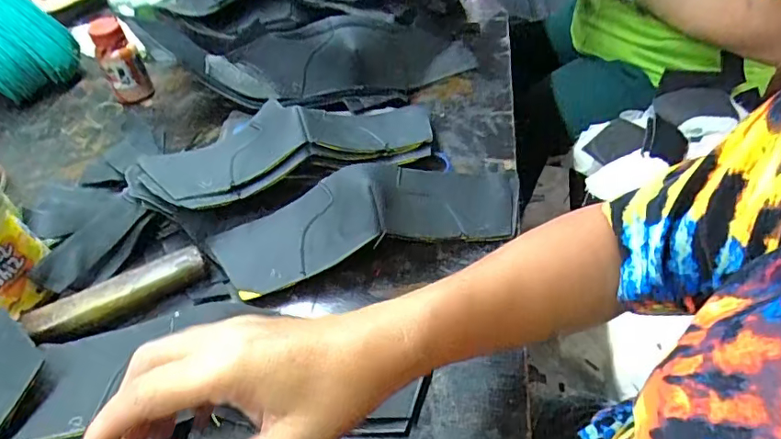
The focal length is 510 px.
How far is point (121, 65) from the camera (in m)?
0.640
